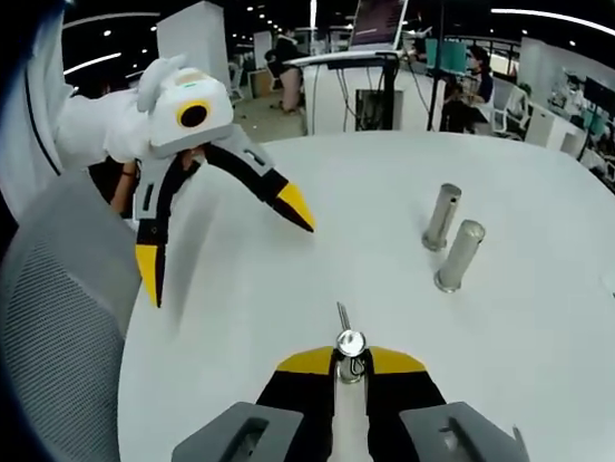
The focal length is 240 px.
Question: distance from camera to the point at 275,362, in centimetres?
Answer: 14.9 cm

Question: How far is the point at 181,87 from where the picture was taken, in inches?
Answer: 5.4 in

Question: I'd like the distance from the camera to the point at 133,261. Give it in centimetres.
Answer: 23.5 cm

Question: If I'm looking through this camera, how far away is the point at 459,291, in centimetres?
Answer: 16.8 cm

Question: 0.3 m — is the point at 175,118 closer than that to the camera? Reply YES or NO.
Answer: YES

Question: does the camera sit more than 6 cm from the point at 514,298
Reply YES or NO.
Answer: YES

